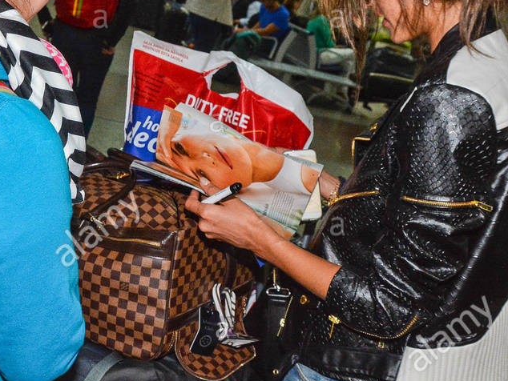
How far does the magazine at (231, 164) sit from the louis vuitton checkered handbag at (151, 270) in m? Number only.
Answer: 0.22
Depth estimate for the louis vuitton checkered handbag, please. (in m) Number only.
Answer: 1.73
Say the depth of the black and white chevron scarf. (in m) Number only.
Answer: 1.36
Estimate how far from the lens the magazine is. (in m) Number only.
Answer: 1.75
Checking: how far is pixel (96, 205) from my camera right now in m? Number only.
Answer: 1.79
